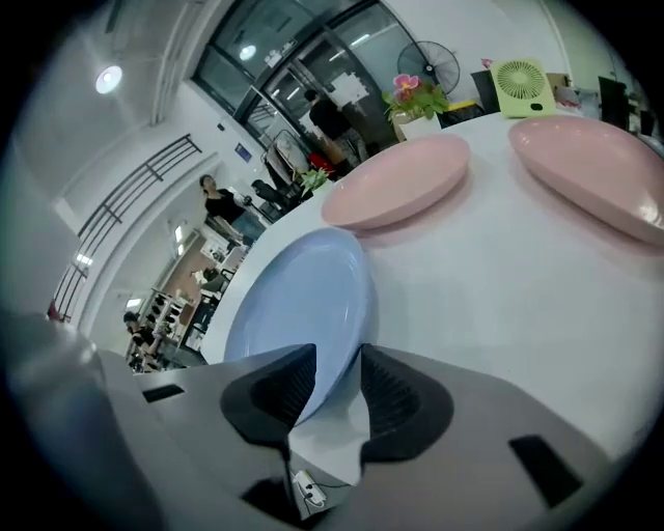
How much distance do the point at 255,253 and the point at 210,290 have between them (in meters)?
2.738

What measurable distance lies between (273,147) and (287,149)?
444 mm

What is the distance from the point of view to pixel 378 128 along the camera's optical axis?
8.049 ft

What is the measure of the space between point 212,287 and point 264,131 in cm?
386.8

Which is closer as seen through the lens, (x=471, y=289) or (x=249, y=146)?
(x=471, y=289)

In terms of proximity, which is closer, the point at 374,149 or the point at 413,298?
the point at 413,298

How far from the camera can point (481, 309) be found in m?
0.117

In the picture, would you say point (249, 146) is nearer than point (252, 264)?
No

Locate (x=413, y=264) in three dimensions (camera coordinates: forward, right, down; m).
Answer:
(0.188, 0.097, -0.007)

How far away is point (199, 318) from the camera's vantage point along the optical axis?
2.481 meters

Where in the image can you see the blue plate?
[297,302]

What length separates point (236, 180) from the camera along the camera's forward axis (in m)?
4.104

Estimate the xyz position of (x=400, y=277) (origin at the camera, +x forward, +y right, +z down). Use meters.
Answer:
(0.190, 0.081, 0.009)

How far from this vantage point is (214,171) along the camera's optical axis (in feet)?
12.129

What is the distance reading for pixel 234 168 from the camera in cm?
370.8

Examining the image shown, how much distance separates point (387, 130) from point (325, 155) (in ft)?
4.974

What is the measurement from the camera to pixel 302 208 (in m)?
0.579

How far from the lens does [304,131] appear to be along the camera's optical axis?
2.826 m
